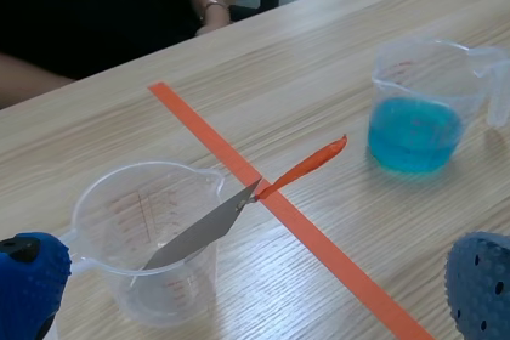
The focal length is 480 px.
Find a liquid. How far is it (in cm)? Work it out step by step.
Position in the image: (414, 135)
Edges: (369, 127), (457, 143)
Size in the image = √((457 - 369)² + (143 - 127)²) = 89 px
True size ≈ 7.4 cm
Depth = focal length × true size / size in the image = 480 × 7.4 / 89 = 39.9 cm
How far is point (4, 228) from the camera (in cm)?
40.7
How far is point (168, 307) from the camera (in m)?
0.322
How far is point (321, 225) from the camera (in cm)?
39.3
